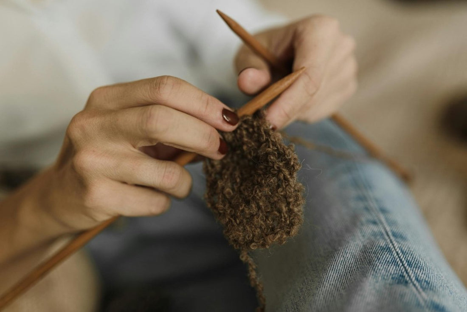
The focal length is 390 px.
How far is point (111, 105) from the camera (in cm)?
18.6
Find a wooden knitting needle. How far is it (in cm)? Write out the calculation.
Position in the image: (335, 116)
Opposite edges: (216, 9), (411, 180)
Apparent span = sqrt((411 - 216)^2 + (180 - 9)^2) = 259 px
Real span ≈ 18.5 cm
Distance from the camera = focal length * real span / apparent span = 390 * 18.5 / 259 = 27.9 cm
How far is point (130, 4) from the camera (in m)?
0.32
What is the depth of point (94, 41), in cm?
30.9
